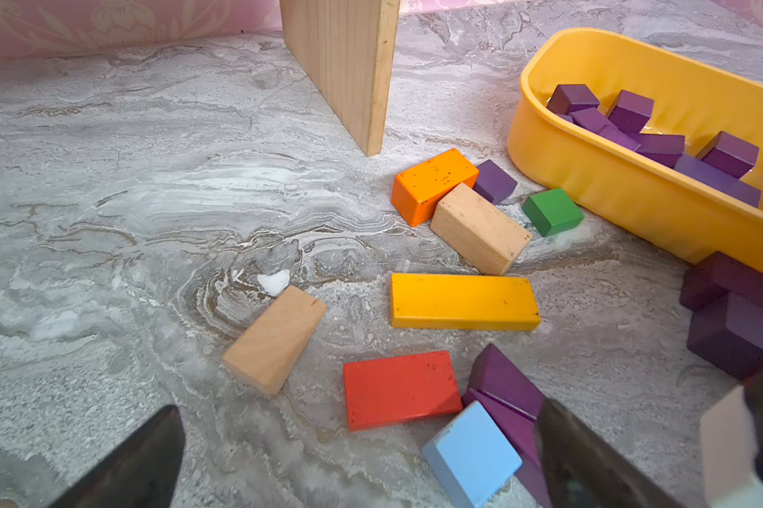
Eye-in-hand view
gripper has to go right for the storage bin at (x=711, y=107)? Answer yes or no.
yes
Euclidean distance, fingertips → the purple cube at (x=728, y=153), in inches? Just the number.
14.7
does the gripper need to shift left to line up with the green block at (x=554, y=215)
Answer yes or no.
no
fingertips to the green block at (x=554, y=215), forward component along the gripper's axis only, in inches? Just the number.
6.9
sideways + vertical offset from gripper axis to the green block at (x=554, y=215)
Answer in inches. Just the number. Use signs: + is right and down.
[5.7, 1.3]
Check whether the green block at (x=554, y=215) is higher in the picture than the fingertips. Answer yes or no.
yes
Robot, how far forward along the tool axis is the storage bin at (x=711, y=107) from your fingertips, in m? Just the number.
0.258
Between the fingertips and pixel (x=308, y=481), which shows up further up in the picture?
the fingertips
